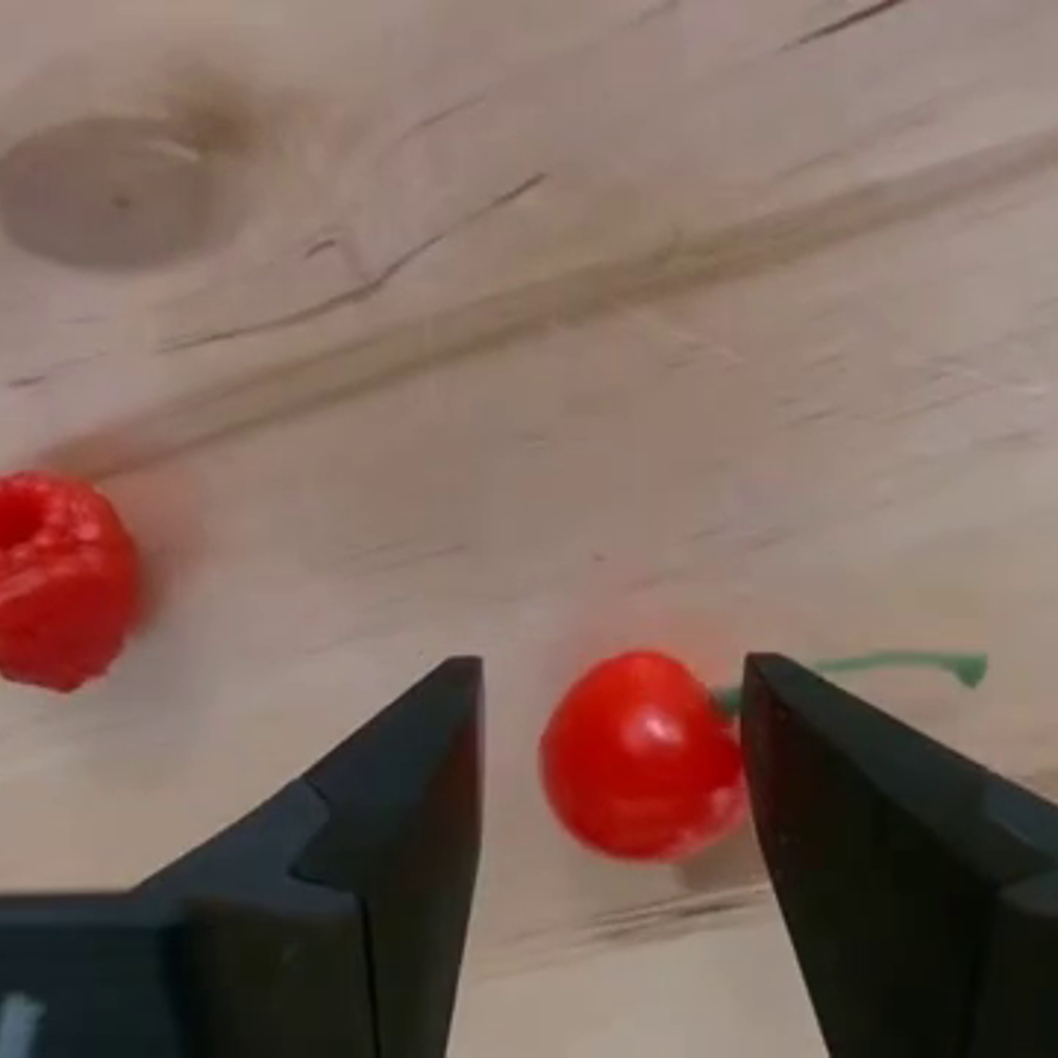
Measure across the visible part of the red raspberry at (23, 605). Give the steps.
True size ~ 2.3 cm
Opposite edges: (23, 474), (23, 680)
Apparent size = 680 - 474 = 206 px
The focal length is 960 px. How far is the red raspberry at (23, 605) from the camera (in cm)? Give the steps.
Depth = focal length * true size / apparent size = 960 * 2.3 / 206 = 10.7 cm
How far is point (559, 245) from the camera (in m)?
0.107
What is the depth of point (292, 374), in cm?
11.3
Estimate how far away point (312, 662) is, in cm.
12.6
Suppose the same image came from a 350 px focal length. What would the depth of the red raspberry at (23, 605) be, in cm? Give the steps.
Depth = focal length * true size / apparent size = 350 * 2.3 / 206 = 3.9 cm
